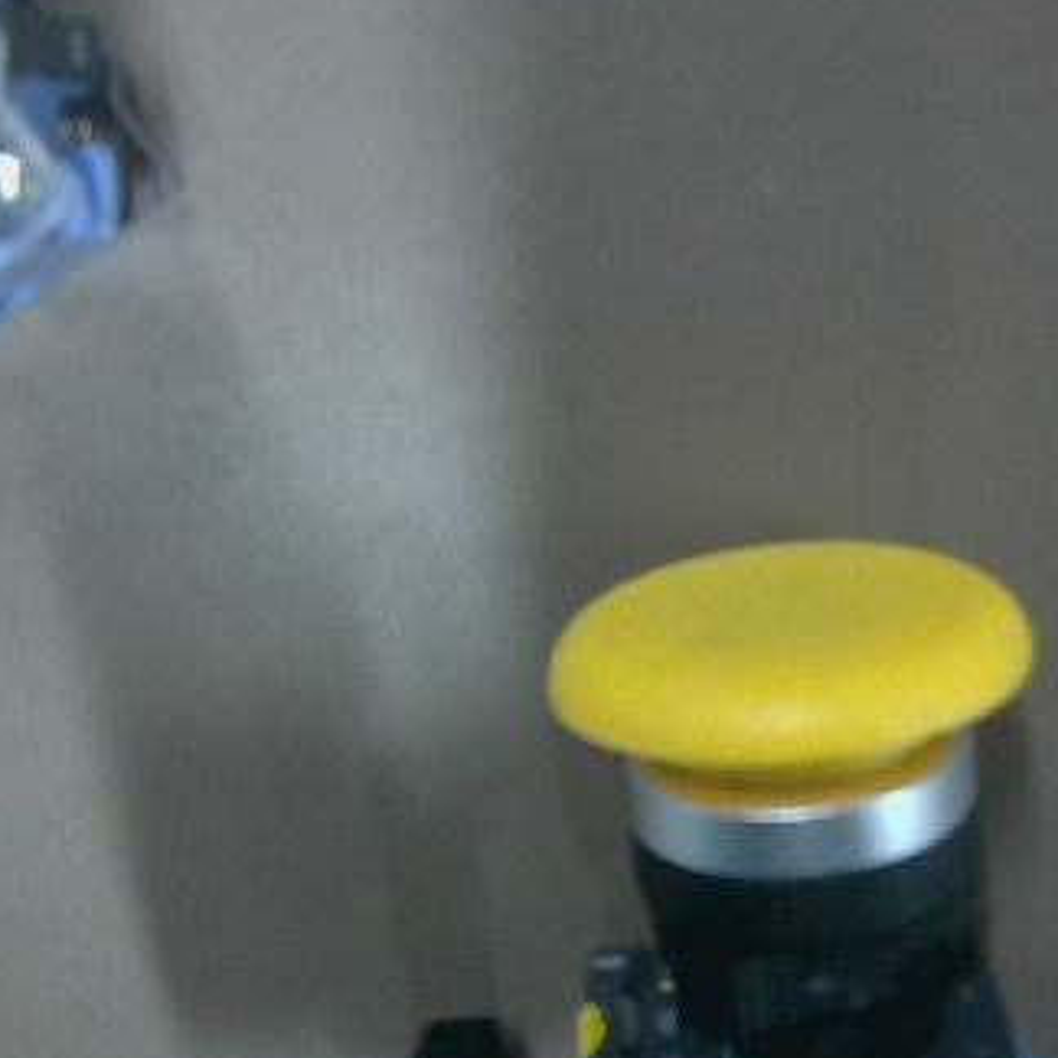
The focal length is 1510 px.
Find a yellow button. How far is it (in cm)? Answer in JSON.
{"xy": [778, 661], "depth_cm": 11.7}
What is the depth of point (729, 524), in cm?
14.2
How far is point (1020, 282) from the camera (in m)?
0.138
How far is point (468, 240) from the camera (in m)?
0.134
